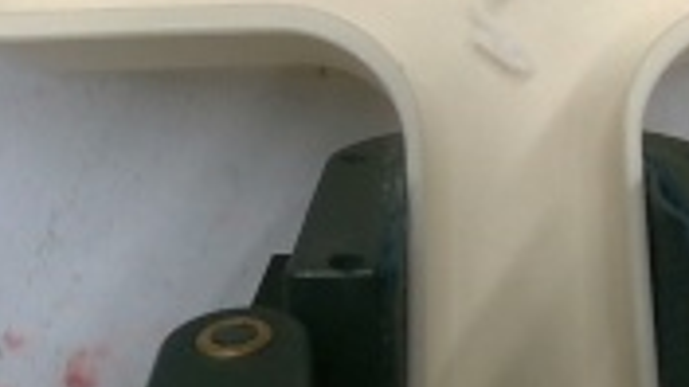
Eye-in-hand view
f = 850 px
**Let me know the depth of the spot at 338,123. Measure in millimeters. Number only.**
115

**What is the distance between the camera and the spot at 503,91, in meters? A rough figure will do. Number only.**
0.10

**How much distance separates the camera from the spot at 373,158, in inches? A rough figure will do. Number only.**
4

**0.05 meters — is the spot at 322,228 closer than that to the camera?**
No

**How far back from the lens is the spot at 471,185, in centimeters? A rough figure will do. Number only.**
10

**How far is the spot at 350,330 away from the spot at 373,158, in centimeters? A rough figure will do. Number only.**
3

